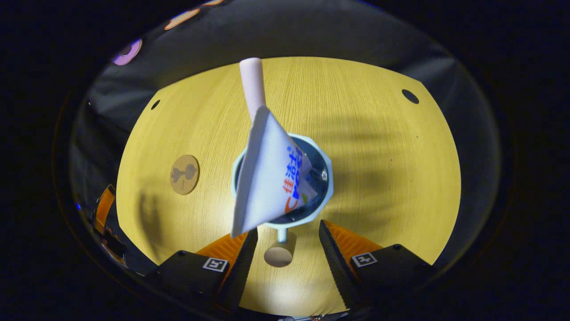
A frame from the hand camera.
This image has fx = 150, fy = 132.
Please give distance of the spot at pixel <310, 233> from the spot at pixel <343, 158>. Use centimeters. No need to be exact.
About 13 centimeters, straight-line.
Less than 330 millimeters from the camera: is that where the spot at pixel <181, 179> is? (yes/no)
yes
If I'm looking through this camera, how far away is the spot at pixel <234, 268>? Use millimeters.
The depth is 61 millimeters.
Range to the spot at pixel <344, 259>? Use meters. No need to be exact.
Estimated at 0.07 meters.
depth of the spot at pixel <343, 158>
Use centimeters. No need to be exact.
19 centimeters from the camera.
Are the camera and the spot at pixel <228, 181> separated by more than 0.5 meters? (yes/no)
no
